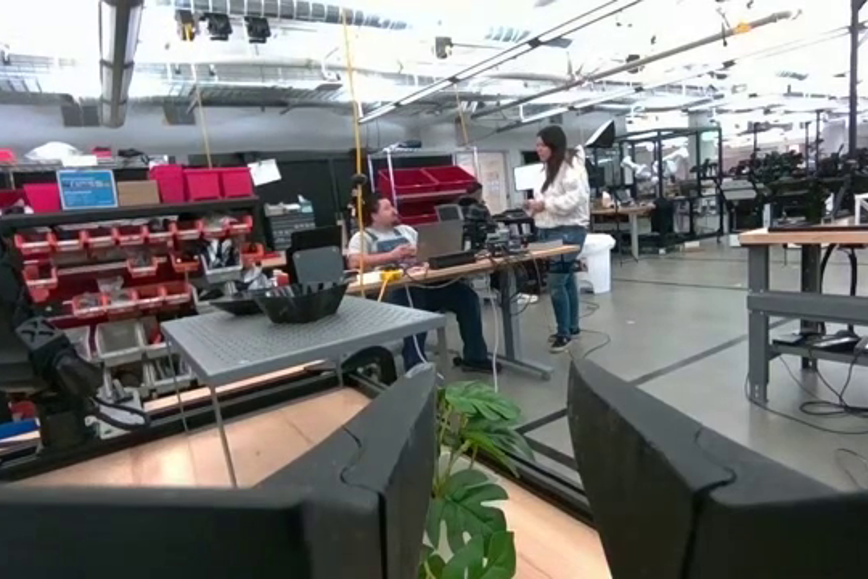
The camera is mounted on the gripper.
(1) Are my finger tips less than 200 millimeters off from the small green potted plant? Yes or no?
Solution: no
